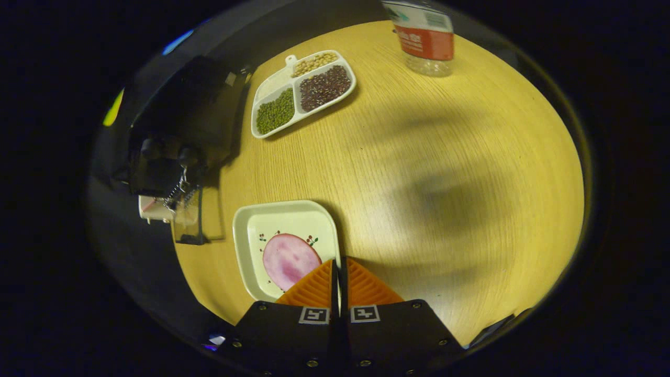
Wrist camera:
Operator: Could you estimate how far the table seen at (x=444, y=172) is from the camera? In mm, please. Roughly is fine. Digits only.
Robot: 115
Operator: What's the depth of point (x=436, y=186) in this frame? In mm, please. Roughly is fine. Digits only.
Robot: 117
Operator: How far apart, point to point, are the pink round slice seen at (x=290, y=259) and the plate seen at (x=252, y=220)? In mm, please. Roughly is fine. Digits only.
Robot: 80
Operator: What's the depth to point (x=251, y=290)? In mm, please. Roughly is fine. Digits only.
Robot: 164
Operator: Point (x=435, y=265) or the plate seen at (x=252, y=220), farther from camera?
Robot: plate seen at (x=252, y=220)
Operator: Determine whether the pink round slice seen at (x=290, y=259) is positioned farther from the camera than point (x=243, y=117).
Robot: No
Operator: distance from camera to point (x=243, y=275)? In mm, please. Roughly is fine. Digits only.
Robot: 169
